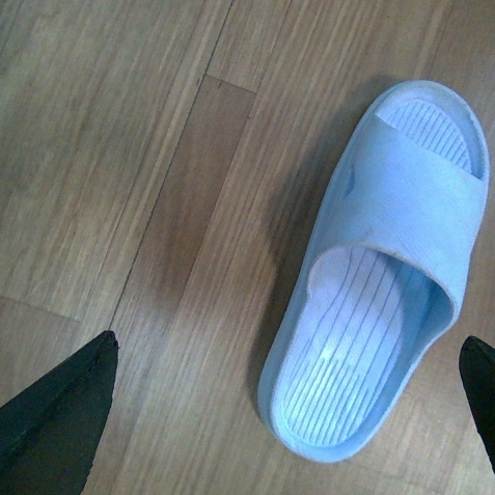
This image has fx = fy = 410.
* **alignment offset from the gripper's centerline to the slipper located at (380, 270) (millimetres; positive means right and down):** 70, 69
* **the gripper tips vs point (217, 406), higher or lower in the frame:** higher
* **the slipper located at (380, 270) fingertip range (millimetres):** 175
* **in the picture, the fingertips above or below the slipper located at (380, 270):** below
